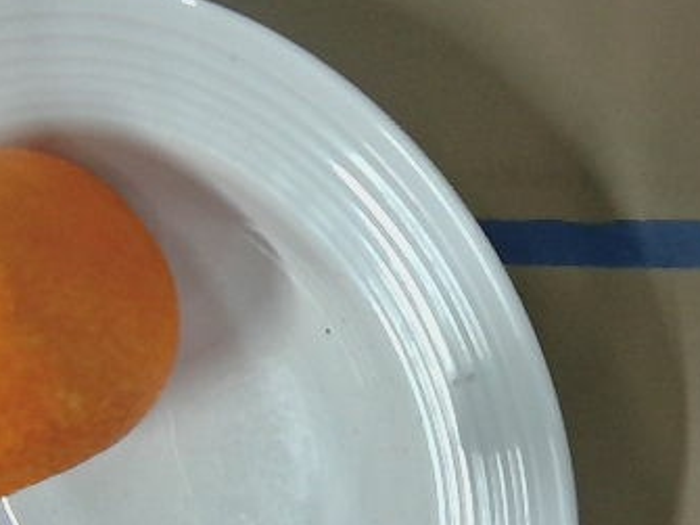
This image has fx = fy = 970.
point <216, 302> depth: 9.0 inches
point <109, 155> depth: 8.4 inches
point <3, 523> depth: 10.2 inches
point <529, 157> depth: 7.9 inches
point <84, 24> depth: 8.0 inches
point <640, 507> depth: 8.0 inches
